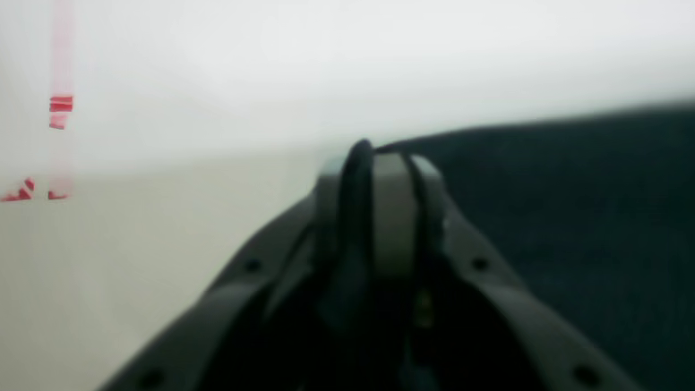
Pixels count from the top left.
Seen from the camera, the point at (146, 220) lies at a depth of 21 centimetres.
Seen from the camera, the point at (257, 93) lies at a depth of 22 centimetres.
The distance separating the point at (182, 342) and the point at (479, 68) is roughly 18 centimetres.
From the lens, the point at (479, 68) is about 21 centimetres away.
